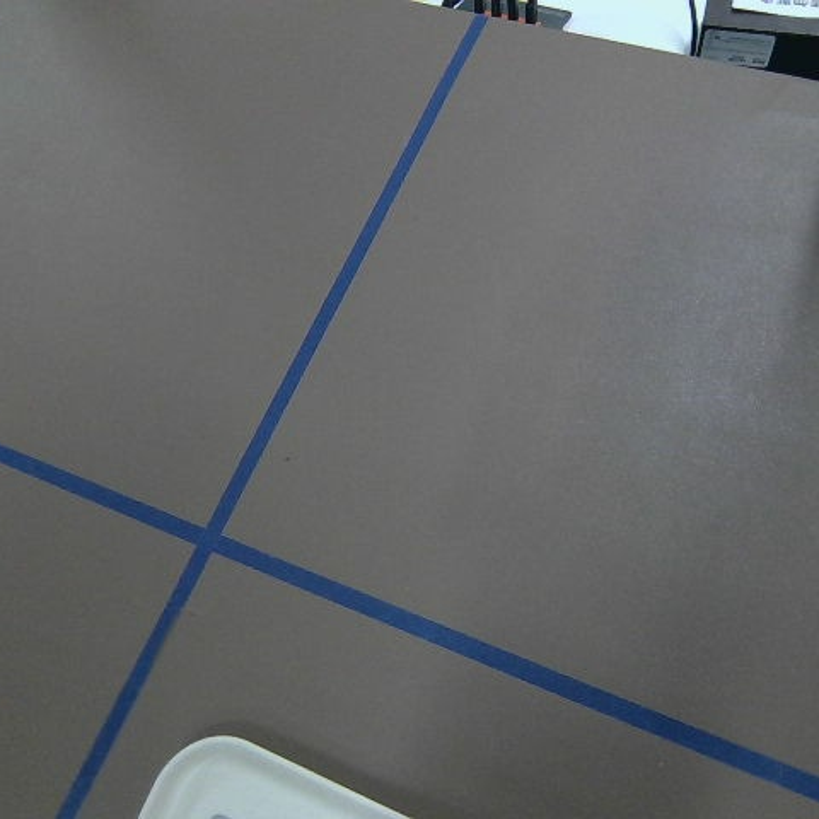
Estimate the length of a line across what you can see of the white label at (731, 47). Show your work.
Physical size ≈ 4.9 cm
Endpoints: (703, 45), (771, 52)
Size in pixels = √((771 - 703)² + (52 - 45)²) = 68 px
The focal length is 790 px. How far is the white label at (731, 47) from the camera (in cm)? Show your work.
Depth = focal length × physical size / size in pixels = 790 × 4.9 / 68 = 56.9 cm
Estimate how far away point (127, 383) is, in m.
0.477
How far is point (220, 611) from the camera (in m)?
0.417
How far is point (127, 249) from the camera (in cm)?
51.5
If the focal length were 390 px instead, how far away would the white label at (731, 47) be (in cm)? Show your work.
Depth = focal length × physical size / size in pixels = 390 × 4.9 / 68 = 28.1 cm
